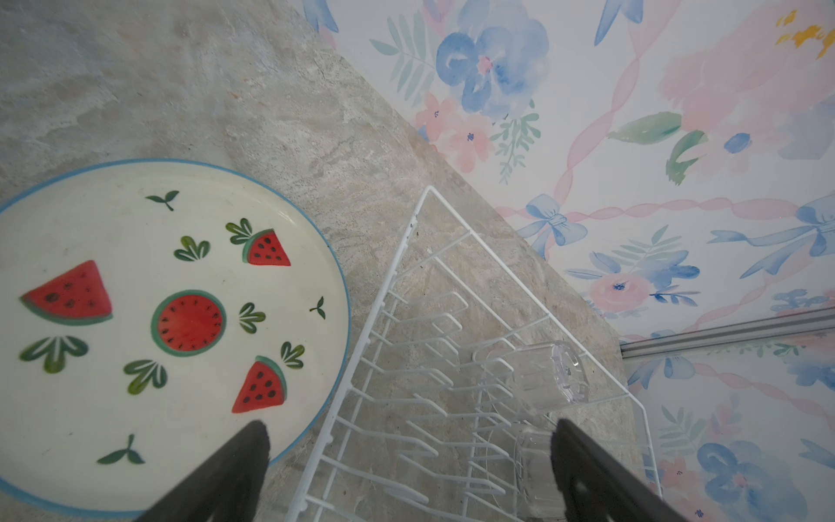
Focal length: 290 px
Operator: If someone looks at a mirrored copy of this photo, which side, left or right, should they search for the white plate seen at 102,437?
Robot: right
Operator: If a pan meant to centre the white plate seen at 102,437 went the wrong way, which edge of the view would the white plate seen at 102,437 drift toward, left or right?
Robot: left
